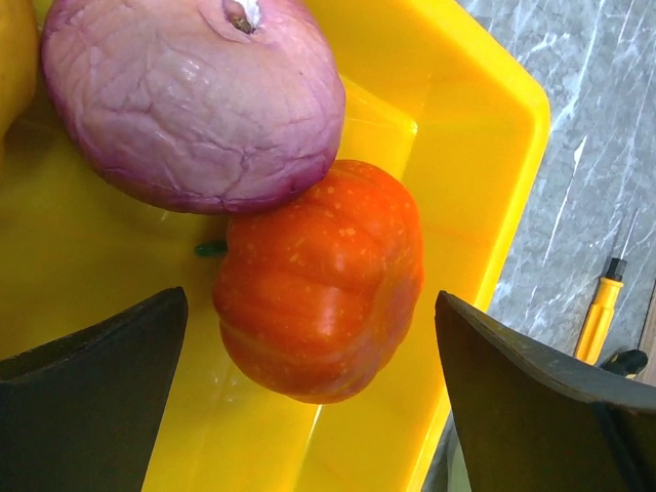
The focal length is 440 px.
<question>I want to know the distance between the gripper fingertips and the purple onion seen at 192,97. I need it in centimeters.</question>
<answer>The gap is 7.9 centimetres.</answer>
<question>What's the distance between the gripper's fingertips and the yellow-handled screwdriver seen at 600,313? I need it in centimeters.</question>
<answer>About 34.5 centimetres.</answer>
